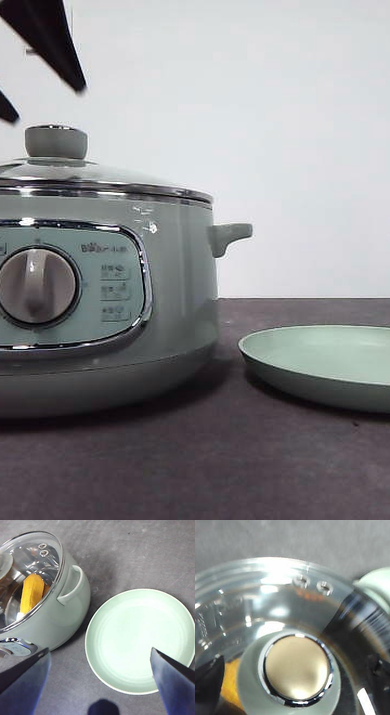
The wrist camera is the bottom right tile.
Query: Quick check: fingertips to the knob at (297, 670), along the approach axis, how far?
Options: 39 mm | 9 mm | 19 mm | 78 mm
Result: 19 mm
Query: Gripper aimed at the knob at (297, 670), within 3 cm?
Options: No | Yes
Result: Yes
